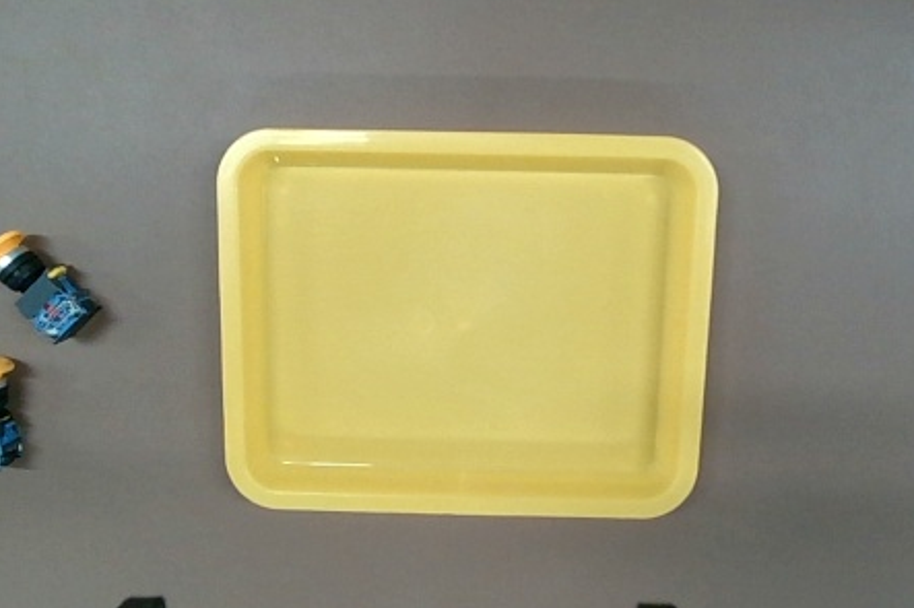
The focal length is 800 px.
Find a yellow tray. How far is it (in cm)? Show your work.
Location: (238, 332)
Edge pixels: (221, 319), (708, 328)
Size in the image = sqrt((708 - 221)^2 + (328 - 319)^2) = 487 px
Real size: about 33.2 cm
Distance = focal length * real size / size in the image = 800 * 33.2 / 487 = 54.5 cm
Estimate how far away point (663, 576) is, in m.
0.599
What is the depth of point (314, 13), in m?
0.539
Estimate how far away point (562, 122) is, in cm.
54.8
